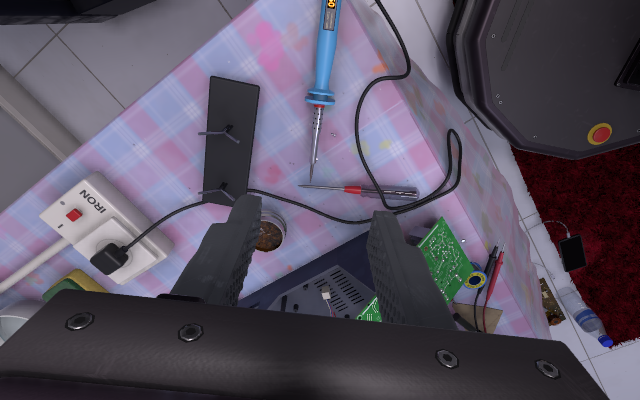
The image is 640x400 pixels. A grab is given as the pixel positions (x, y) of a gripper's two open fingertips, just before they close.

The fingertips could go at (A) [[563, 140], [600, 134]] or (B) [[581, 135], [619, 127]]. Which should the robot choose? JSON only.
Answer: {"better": "B", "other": "finger_hits_object"}

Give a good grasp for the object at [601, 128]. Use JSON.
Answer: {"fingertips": [[595, 151], [606, 117]]}

